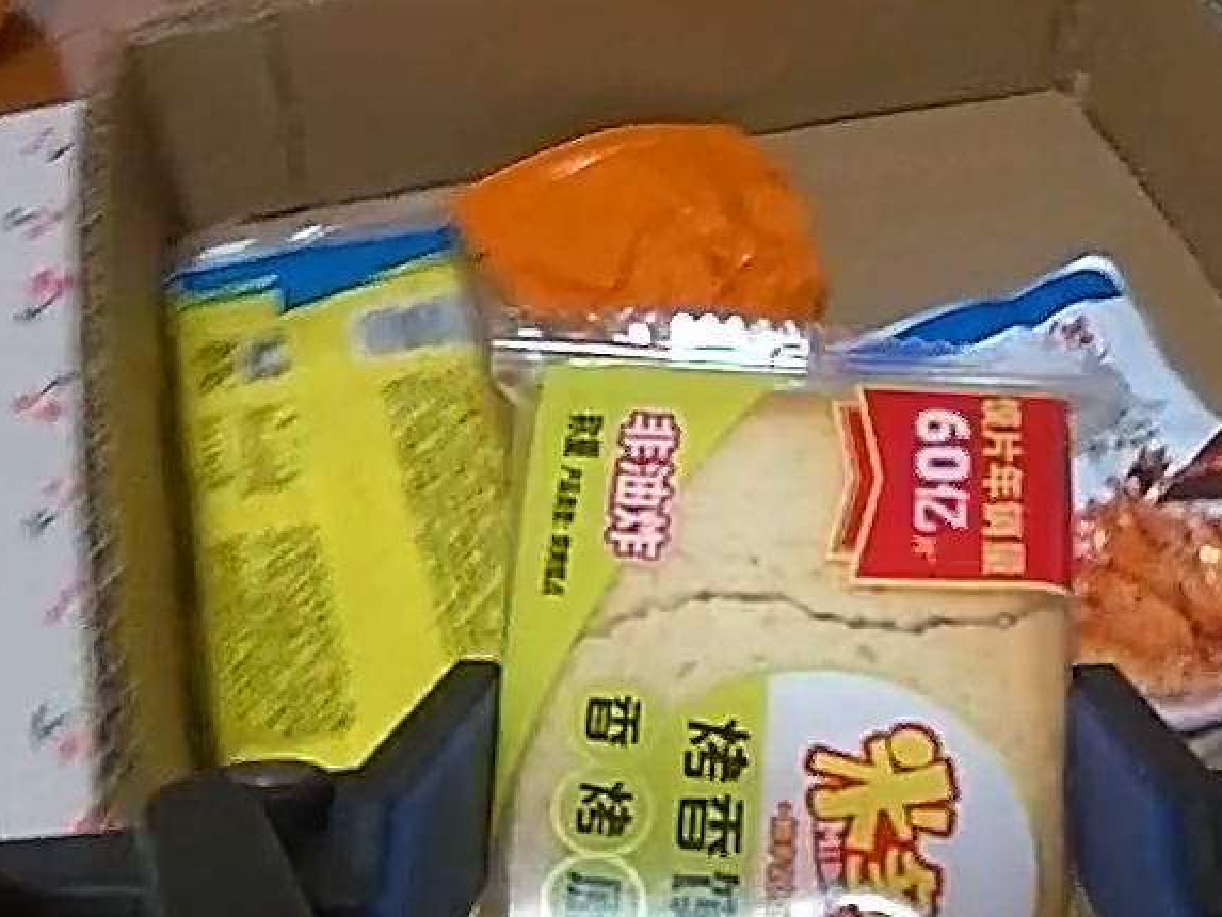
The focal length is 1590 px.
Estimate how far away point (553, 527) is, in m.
0.148
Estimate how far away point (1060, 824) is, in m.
0.134
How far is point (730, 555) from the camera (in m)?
0.146
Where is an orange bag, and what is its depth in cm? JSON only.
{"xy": [649, 212], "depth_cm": 35.7}
